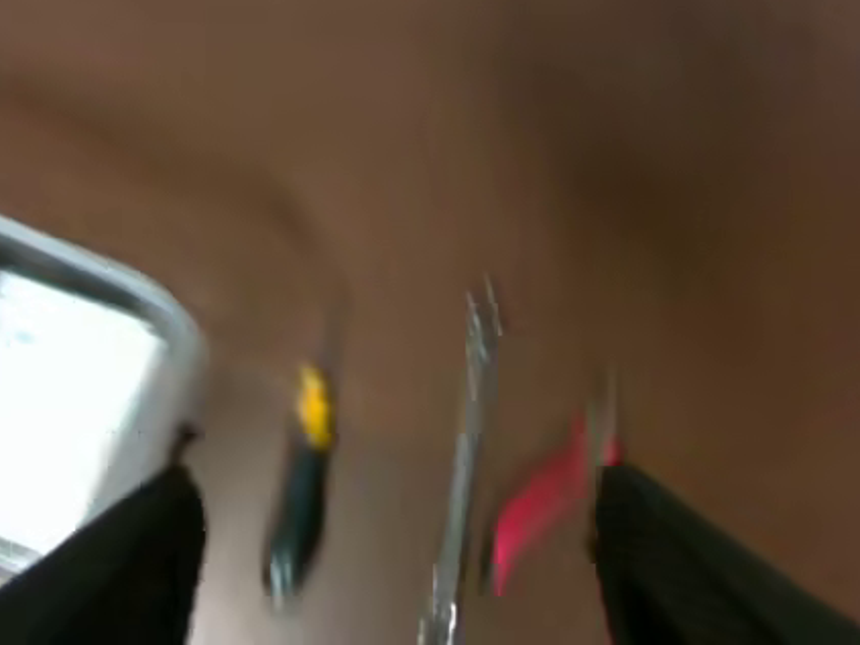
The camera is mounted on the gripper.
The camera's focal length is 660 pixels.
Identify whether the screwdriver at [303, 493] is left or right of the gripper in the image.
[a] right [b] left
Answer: b
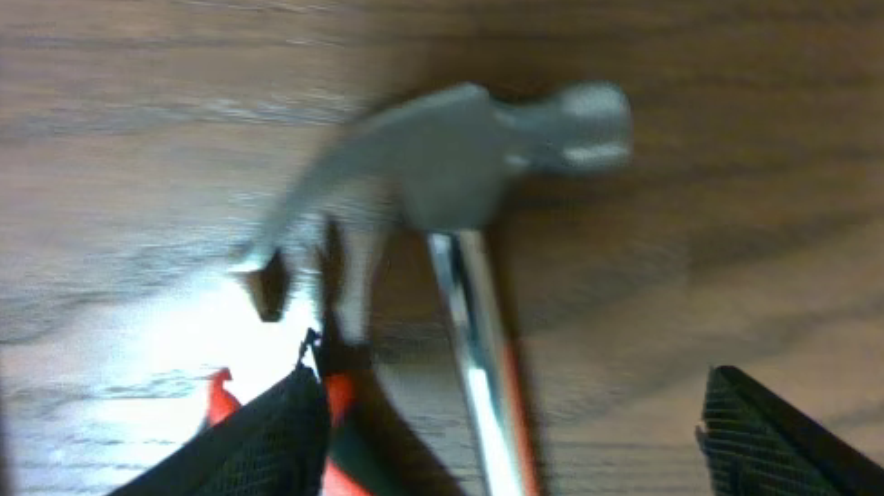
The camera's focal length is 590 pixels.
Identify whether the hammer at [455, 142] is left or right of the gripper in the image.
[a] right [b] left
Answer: b
